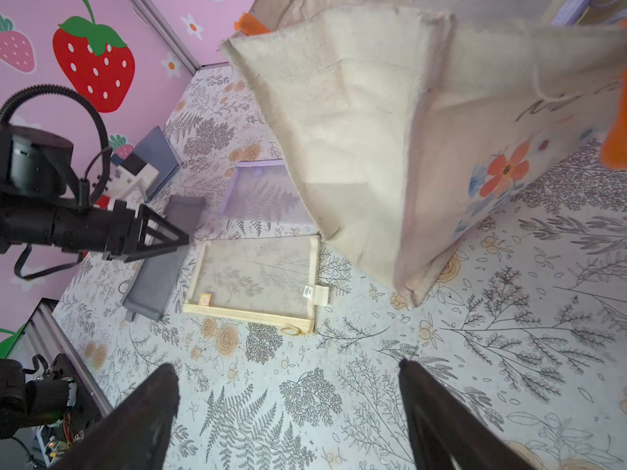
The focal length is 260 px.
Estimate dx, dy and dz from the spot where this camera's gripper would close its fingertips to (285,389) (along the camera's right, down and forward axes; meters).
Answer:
(-0.026, 0.124, 0.221)

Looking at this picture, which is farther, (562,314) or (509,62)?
(562,314)

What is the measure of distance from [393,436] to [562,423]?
13.2 cm

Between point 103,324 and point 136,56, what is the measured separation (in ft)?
2.07

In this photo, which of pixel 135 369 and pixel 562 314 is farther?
pixel 135 369

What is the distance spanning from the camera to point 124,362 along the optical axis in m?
0.42

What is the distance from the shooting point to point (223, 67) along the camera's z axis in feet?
2.21

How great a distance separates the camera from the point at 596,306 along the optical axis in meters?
0.25

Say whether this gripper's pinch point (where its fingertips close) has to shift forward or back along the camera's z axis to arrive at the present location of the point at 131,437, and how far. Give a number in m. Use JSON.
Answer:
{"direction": "back", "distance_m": 0.029}

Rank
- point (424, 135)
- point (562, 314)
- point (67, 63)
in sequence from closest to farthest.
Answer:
point (424, 135) → point (562, 314) → point (67, 63)

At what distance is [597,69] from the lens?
136 millimetres

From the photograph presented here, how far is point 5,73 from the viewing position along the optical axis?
45.9 cm

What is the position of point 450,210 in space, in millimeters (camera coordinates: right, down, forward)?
(100, -17, 207)

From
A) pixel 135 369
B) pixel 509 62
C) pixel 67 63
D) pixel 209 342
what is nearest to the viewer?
pixel 509 62

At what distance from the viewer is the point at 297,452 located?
0.29m

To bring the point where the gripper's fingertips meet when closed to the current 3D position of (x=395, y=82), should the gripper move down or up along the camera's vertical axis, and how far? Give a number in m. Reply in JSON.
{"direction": "up", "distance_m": 0.127}

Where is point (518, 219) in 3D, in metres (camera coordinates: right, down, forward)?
(0.210, -0.015, 0.297)

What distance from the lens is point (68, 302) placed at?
554mm

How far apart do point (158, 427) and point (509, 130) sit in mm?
225

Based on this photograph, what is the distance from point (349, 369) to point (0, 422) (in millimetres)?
493

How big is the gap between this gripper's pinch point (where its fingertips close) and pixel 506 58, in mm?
155

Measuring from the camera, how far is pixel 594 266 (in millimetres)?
263

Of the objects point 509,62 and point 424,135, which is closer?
point 509,62

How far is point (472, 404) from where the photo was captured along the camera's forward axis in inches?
10.09

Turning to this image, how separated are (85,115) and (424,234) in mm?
787

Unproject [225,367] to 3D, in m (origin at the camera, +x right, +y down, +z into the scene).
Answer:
(-0.122, 0.170, 0.354)

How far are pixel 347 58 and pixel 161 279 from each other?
466 millimetres
